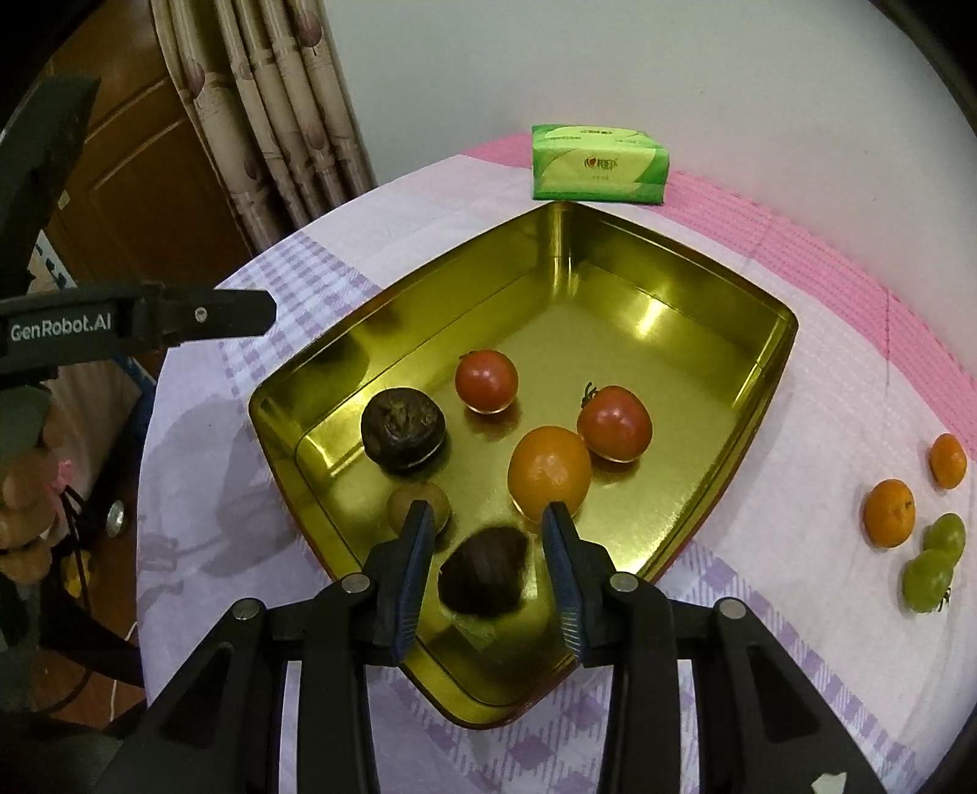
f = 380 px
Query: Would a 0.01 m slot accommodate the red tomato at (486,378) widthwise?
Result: no
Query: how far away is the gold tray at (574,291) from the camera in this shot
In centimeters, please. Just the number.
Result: 23.3
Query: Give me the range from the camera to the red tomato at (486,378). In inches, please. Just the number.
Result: 6.8
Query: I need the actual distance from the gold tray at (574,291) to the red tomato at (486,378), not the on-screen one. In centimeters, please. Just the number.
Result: 10.6
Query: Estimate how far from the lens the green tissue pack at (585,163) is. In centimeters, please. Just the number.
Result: 28.2
